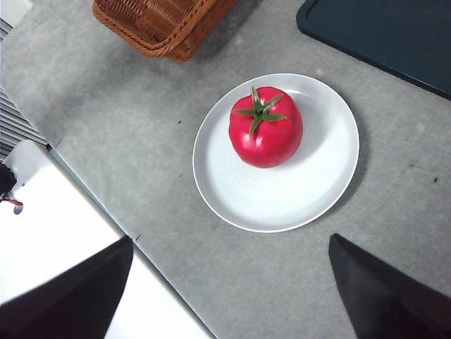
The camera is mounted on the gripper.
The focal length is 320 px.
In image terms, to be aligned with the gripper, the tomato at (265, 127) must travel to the left.
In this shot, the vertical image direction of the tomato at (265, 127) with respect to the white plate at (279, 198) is up.
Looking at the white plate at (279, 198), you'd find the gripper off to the left in this shot.
